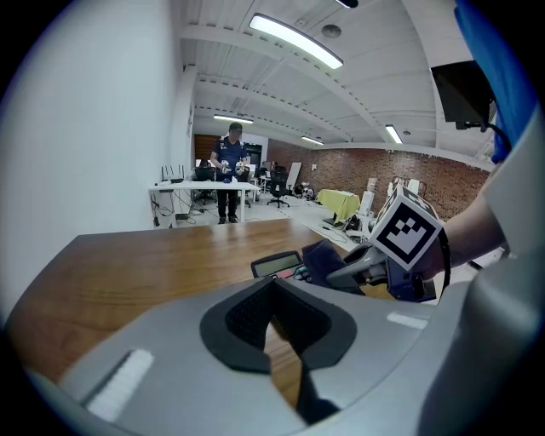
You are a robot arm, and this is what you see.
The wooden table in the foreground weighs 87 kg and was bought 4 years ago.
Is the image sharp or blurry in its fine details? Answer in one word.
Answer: Blurry
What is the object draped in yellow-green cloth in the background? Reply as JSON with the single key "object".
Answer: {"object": "table"}
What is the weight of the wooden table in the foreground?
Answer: 87 kg
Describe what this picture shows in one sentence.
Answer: A wide-angle view from a gripper over a wooden table, with another hand-held device bearing a black-and-white marker on the right and a person standing at a white table in a room with a brick wall.
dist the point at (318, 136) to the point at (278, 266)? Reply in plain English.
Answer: It's about 5.96 metres.
